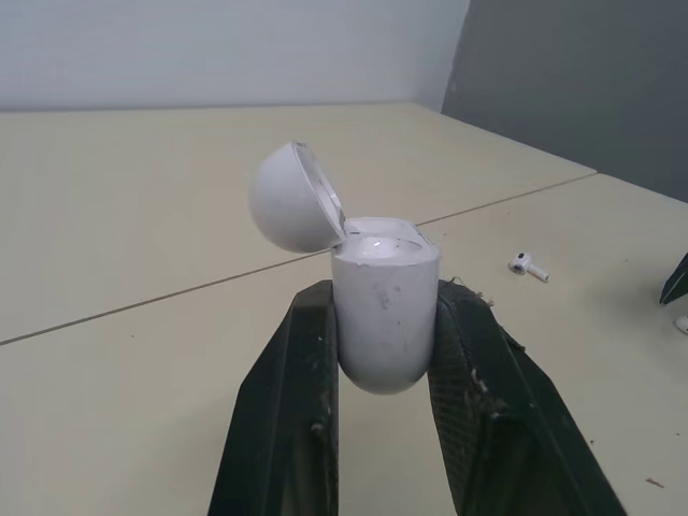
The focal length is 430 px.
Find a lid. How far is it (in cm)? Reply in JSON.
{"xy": [297, 214], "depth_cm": 7.5}
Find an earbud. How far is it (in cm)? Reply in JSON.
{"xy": [521, 263], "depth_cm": 32.1}
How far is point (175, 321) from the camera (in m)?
0.228
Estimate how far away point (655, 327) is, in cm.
29.1
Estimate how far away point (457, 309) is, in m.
0.076
